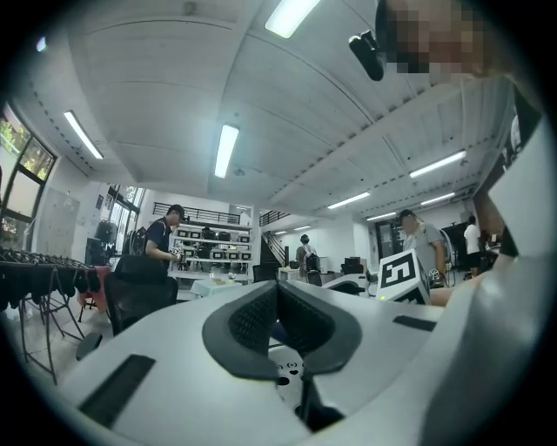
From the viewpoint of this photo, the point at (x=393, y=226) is 432.9 centimeters away.
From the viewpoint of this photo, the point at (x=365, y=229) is 479.4 centimeters away.
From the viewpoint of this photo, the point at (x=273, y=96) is 118.1 centimeters away.
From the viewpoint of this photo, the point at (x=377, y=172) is 243.8 centimeters away.
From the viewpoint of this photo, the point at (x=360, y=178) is 275.2 centimeters away.
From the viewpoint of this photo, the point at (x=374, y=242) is 481.2 centimeters away.
